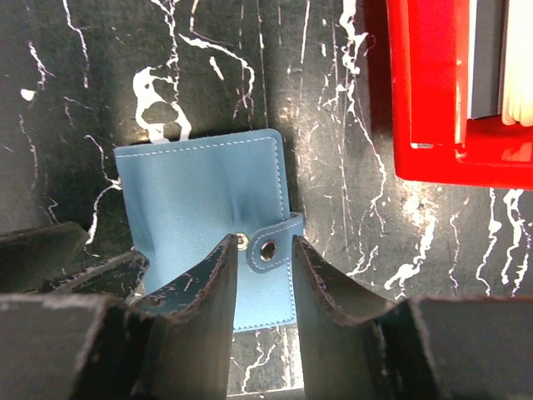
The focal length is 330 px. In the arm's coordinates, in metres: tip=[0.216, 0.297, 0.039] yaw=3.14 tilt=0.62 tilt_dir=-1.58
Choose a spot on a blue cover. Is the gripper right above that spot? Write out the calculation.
Blue cover: pixel (193, 192)
Going straight down, the gripper lands at: (265, 244)
Offset right in the image ≈ -0.034 m
Offset up in the image ≈ 0.023 m
Image right, in the arm's axes = (cos(yaw), sin(yaw)) = (cos(3.14), sin(3.14)) = (-1.000, 0.002)
Image up, in the arm's axes = (-sin(yaw), cos(yaw)) = (-0.002, -1.000)
Move = offset right · image right + offset up · image up = -0.034 · (-1.000, 0.002) + 0.023 · (-0.002, -1.000) = (0.034, -0.023) m
New position = tip + move = (0.216, 0.297) + (0.034, -0.023) = (0.250, 0.274) m
Length of the move = √(0.034² + (-0.023)²) = 0.041 m
Lined up (within 0.02 m)? 0.041 ≥ 0.02, so no
